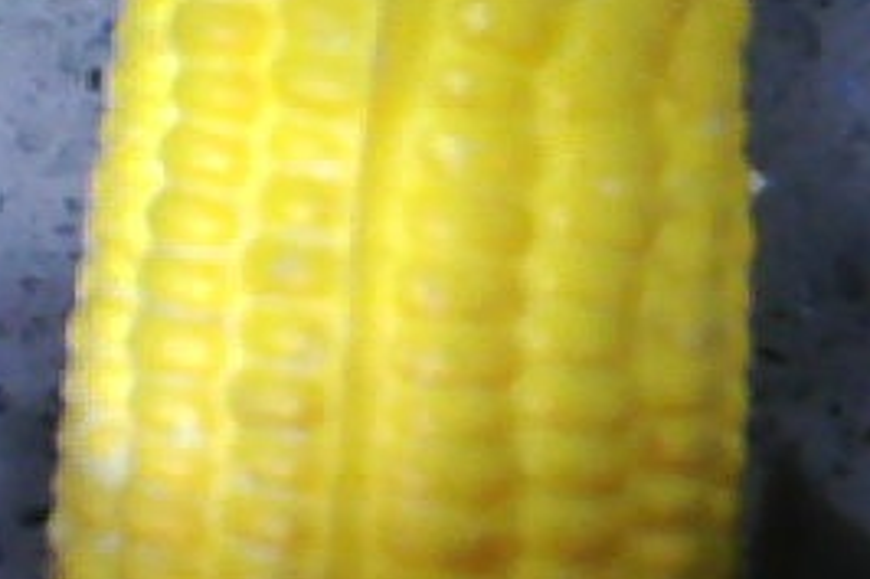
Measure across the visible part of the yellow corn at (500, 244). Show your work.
Actual size: about 4.5 cm
Edge pixels: (93, 228), (747, 254)
Apparent size = sqrt((747 - 93)^2 + (254 - 228)^2) = 655 px
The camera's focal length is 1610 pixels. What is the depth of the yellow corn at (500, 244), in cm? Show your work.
Depth = focal length * actual size / apparent size = 1610 * 4.5 / 655 = 11.1 cm
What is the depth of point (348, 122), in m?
0.102
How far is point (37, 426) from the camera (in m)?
0.145
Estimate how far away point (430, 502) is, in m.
0.101
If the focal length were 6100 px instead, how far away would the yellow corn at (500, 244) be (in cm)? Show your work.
Depth = focal length * actual size / apparent size = 6100 * 4.5 / 655 = 41.9 cm
